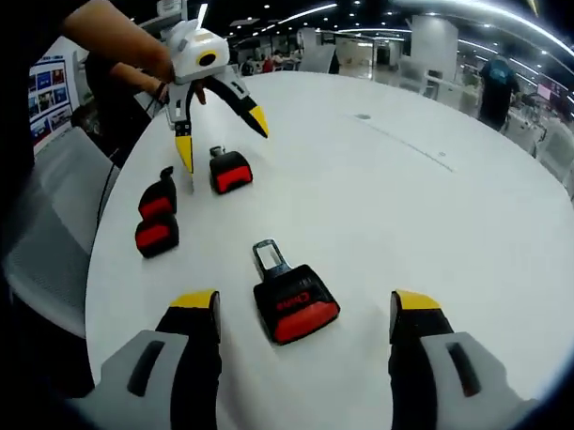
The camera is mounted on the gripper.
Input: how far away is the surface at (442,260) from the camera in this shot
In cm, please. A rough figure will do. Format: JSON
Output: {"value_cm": 14}
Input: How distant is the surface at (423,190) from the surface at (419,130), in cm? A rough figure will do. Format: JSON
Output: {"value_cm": 25}
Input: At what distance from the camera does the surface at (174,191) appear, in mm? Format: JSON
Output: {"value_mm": 253}
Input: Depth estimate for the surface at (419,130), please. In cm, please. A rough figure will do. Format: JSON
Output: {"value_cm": 35}
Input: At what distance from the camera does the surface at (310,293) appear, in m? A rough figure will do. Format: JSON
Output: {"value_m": 0.13}
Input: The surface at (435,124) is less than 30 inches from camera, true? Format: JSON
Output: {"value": true}
